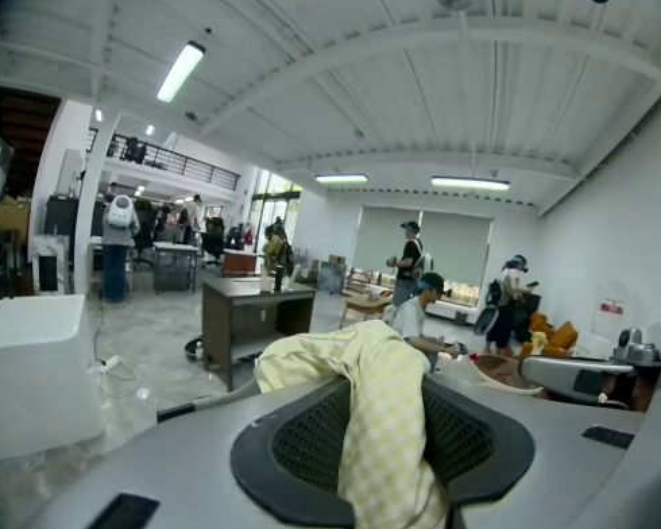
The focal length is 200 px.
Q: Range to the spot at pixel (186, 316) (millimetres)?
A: 2374
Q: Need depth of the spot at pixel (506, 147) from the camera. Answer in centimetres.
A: 179.2
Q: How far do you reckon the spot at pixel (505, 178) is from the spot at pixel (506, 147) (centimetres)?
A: 94.6
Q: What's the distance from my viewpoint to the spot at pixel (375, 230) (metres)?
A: 4.929
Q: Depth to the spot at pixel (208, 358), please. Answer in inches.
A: 57.8
